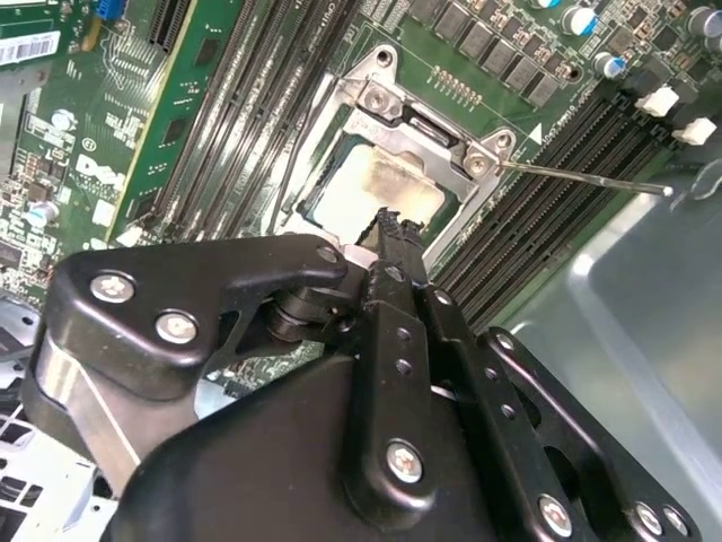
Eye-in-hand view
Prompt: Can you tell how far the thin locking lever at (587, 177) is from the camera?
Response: ~17.9 cm

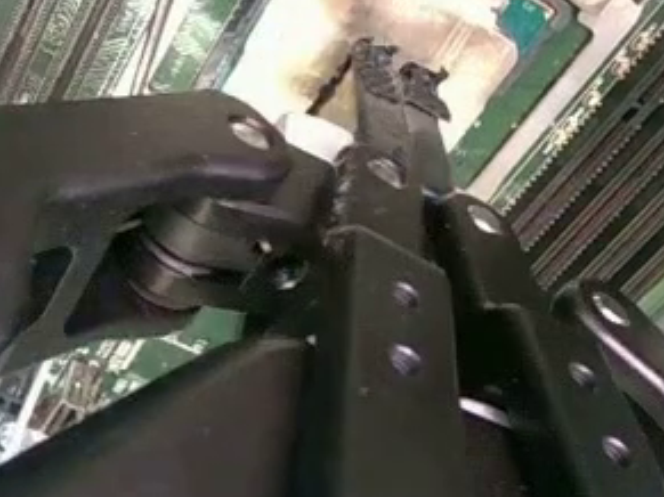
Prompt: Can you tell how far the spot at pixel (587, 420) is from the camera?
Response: ~9.0 cm

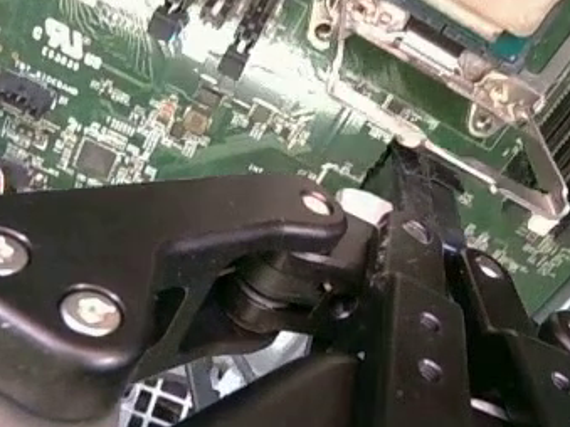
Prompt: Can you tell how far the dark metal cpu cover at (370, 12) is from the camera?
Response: ~18.0 cm

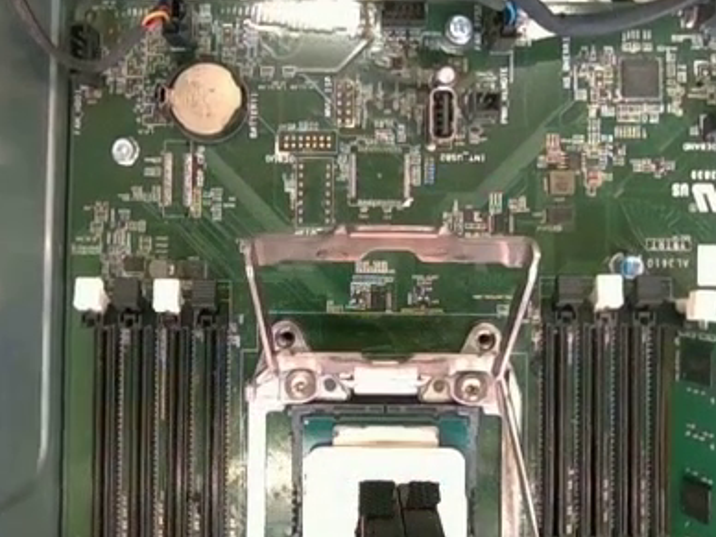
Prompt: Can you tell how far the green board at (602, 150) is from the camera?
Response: ~20.5 cm

